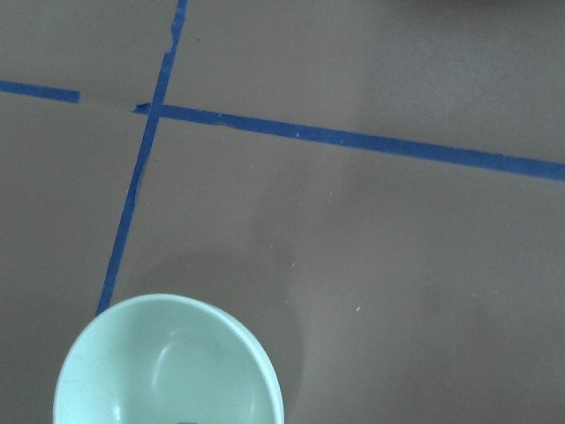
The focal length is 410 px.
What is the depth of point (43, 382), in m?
0.304
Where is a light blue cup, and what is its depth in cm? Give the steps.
Pixel: (161, 358)
Edge pixels: (66, 359), (268, 359)
Size in the image = 268 - 66 = 202 px
Actual size ≈ 12.0 cm
Distance = focal length · actual size / size in the image = 410 · 12.0 / 202 = 24.4 cm
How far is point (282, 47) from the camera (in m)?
0.285
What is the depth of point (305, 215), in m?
0.267
